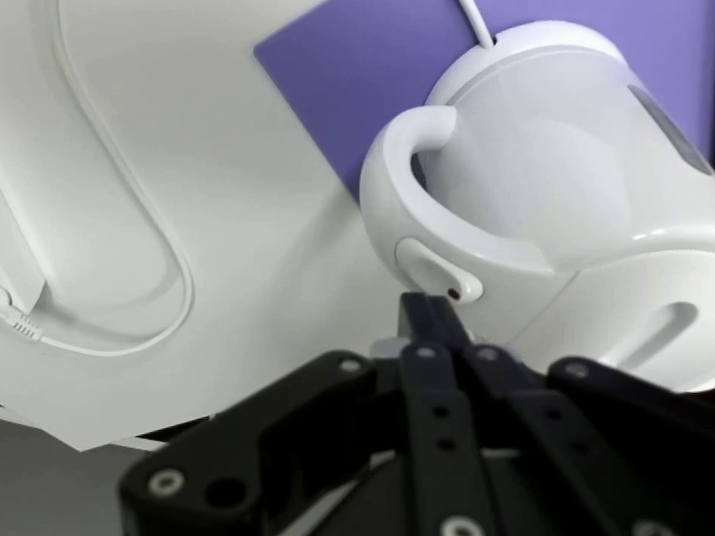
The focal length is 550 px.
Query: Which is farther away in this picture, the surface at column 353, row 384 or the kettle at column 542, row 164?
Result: The kettle at column 542, row 164 is the farther one.
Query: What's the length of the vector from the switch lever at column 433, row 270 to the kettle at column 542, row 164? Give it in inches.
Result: I'd say 2.8 inches.
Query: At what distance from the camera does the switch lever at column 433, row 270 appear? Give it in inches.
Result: 8.8 inches or so.
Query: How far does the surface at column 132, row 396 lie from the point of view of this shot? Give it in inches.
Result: Around 22.4 inches.
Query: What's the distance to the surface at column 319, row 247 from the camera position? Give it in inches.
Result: 17.1 inches or so.
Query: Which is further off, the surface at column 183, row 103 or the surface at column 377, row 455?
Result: The surface at column 183, row 103 is farther.
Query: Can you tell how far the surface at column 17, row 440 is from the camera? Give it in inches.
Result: The depth is 39.5 inches.
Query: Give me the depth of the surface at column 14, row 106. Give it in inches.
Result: I'd say 13.1 inches.
